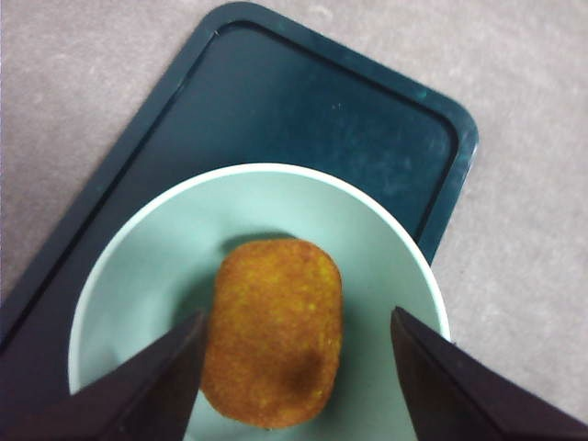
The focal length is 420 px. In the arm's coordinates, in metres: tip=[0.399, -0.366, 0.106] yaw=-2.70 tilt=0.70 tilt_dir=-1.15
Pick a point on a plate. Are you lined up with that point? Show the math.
Plate: pixel (367, 266)
Going straight down, the gripper lands at: (302, 329)
Offset right in the image ≈ 0.026 m
Offset up in the image ≈ 0.025 m
Image right, in the arm's axes = (cos(yaw), sin(yaw)) = (cos(-2.70), sin(-2.70)) = (-0.904, -0.427)
Image up, in the arm's axes = (-sin(yaw), cos(yaw)) = (0.427, -0.904)
Move = offset right × image right + offset up × image up = 0.026 × (-0.904, -0.427) + 0.025 × (0.427, -0.904) = (-0.013, -0.034) m
Target = tip + move = (0.399, -0.366) + (-0.013, -0.034) = (0.386, -0.400) m
Length of the move = √((-0.013)² + (-0.034)²) = 0.036 m
Lined up (within 0.02 m)? 0.036 ≥ 0.02, so no
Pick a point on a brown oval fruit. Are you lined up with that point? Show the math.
Brown oval fruit: pixel (273, 343)
Going straight down, the gripper lands at: (302, 329)
Offset right in the image ≈ -0.010 m
Offset up in the image ≈ -0.005 m
Image right, in the arm's axes = (cos(yaw), sin(yaw)) = (cos(-2.70), sin(-2.70)) = (-0.904, -0.427)
Image up, in the arm's axes = (-sin(yaw), cos(yaw)) = (0.427, -0.904)
Move = offset right × image right + offset up × image up = -0.010 × (-0.904, -0.427) + (-0.005) × (0.427, -0.904) = (0.007, 0.009) m
Target = tip + move = (0.399, -0.366) + (0.007, 0.009) = (0.406, -0.357) m
Length of the move = √(0.007² + 0.009²) = 0.011 m
Lined up (within 0.02 m)? 0.011 < 0.02, so yes
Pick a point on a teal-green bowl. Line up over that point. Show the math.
Teal-green bowl: pixel (139, 286)
Going straight down, the gripper lands at: (302, 329)
Offset right in the image ≈ -0.061 m
Offset up in the image ≈ 0.017 m
Image right, in the arm's axes = (cos(yaw), sin(yaw)) = (cos(-2.70), sin(-2.70)) = (-0.904, -0.427)
Image up, in the arm's axes = (-sin(yaw), cos(yaw)) = (0.427, -0.904)
Move = offset right × image right + offset up × image up = -0.061 × (-0.904, -0.427) + 0.017 × (0.427, -0.904) = (0.062, 0.011) m
Target = tip + move = (0.399, -0.366) + (0.062, 0.011) = (0.461, -0.355) m
Length of the move = √(0.062² + 0.011²) = 0.063 m
Lined up before moving (within 0.02 m)? 0.063 ≥ 0.02, so no
